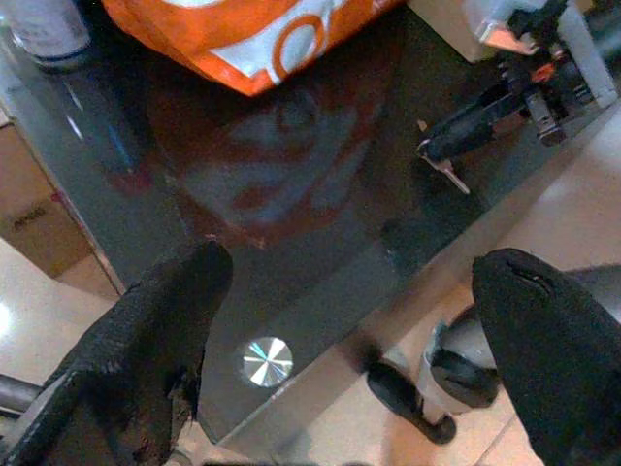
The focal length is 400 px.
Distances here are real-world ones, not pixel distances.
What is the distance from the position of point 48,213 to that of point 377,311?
2.412ft

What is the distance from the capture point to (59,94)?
345 millimetres

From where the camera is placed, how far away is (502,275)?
8.8 cm

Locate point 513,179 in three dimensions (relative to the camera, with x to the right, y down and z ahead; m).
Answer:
(0.161, -0.047, 0.312)

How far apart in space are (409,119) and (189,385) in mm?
314

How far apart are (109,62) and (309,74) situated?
0.619 ft

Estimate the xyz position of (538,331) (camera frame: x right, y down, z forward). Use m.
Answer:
(0.043, 0.018, 0.075)

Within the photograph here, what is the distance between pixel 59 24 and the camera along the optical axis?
326 millimetres

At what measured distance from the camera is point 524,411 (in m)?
0.078

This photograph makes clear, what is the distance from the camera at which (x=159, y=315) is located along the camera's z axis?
0.222 feet

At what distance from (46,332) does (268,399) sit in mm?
750

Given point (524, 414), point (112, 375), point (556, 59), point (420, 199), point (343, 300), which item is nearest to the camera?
point (112, 375)

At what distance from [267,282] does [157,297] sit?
0.192m

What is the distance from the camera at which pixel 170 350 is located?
6.9cm

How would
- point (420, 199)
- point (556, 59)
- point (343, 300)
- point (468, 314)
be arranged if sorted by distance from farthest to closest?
1. point (468, 314)
2. point (420, 199)
3. point (343, 300)
4. point (556, 59)

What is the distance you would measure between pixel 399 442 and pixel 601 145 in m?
0.571

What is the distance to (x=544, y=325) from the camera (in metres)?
0.074

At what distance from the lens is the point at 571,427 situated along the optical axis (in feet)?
0.214

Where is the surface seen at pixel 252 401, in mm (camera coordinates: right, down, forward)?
(-34, 91, 219)

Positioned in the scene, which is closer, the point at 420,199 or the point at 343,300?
the point at 343,300

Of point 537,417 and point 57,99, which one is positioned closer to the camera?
point 537,417

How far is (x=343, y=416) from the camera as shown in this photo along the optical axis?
71.6 cm
